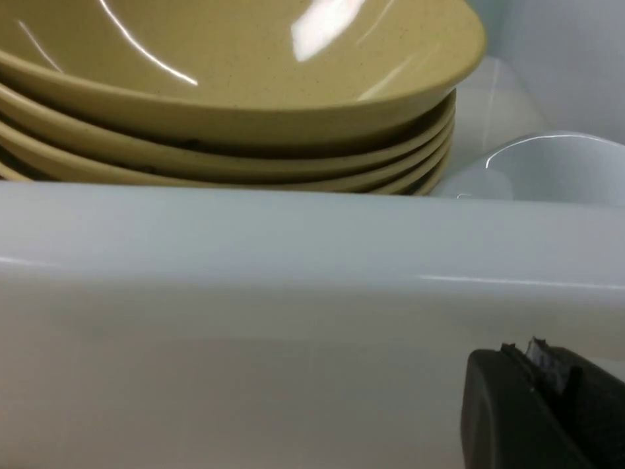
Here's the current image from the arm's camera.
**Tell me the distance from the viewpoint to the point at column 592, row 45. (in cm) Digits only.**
40.4

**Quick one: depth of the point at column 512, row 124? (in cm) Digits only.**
47.4

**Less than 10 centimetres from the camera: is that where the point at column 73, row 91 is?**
no

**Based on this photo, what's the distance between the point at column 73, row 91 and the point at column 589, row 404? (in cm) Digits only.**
14.6

